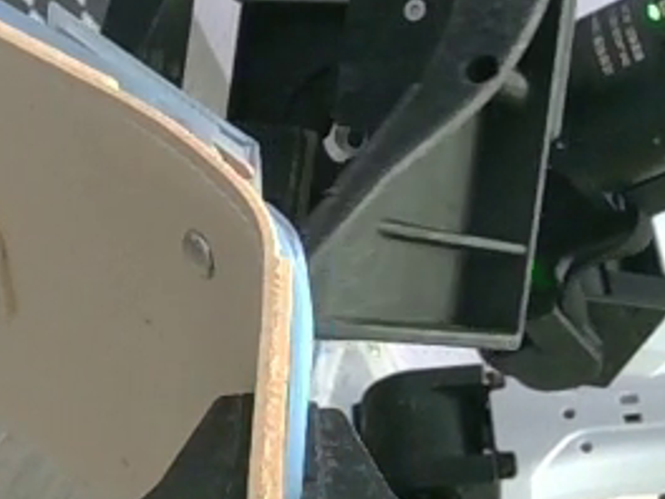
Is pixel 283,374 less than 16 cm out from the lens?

Yep.

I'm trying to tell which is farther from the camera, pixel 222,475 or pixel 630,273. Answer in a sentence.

That would be pixel 630,273.

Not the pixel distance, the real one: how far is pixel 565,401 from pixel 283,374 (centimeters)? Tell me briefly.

Roughly 43.4 cm in a straight line.

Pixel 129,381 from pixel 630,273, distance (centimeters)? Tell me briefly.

Approximately 26.8 cm.

